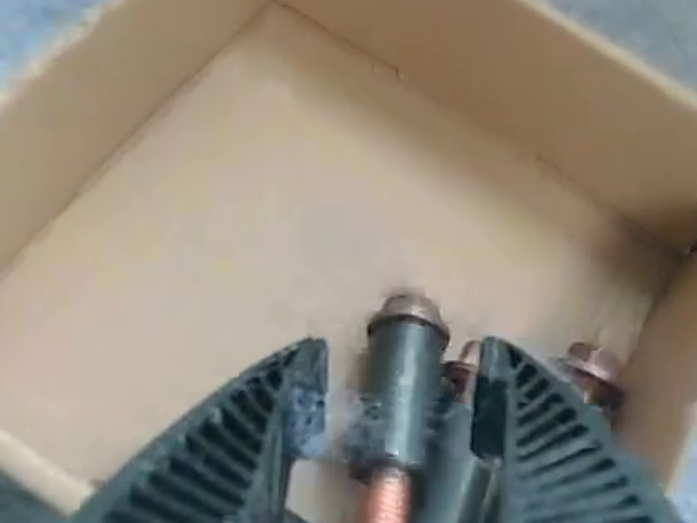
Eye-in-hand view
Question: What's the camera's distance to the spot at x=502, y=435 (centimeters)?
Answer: approximately 10.3 cm

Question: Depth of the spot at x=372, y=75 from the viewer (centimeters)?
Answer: approximately 23.3 cm

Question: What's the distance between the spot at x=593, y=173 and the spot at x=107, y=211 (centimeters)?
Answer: approximately 13.8 cm

